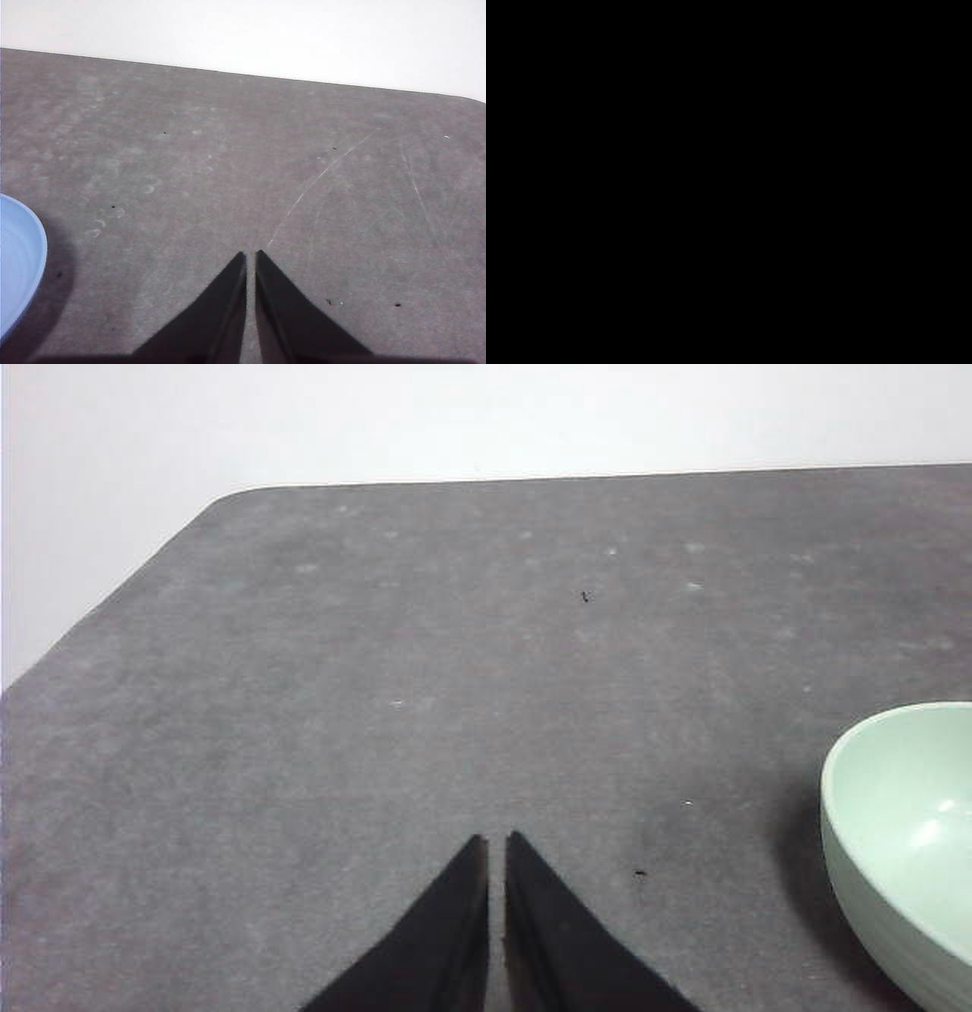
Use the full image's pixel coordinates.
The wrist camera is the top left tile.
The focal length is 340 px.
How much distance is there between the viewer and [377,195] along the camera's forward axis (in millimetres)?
386

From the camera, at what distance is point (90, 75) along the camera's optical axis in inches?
23.41

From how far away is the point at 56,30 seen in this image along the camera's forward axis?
657 mm

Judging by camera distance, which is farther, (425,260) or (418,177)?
(418,177)

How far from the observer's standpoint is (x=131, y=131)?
1.452 feet

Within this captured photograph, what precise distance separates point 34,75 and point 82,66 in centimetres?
8.7

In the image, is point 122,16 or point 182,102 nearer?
point 182,102

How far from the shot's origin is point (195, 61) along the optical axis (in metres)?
0.69

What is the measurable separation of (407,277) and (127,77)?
21.28 inches

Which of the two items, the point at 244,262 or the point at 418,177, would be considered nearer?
the point at 244,262

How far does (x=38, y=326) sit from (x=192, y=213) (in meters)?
0.15

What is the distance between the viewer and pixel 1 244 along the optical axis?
26.3cm

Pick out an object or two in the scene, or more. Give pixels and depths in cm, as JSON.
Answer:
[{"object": "blue plate", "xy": [17, 261], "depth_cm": 25.2}]

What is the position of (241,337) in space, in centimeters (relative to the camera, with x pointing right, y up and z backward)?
(-0.2, -5.0, -10.9)

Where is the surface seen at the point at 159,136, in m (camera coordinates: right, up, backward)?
(-0.116, 0.058, -0.442)

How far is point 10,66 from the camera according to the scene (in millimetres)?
587

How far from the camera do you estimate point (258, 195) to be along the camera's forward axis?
36.0cm

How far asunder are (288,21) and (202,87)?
0.21m
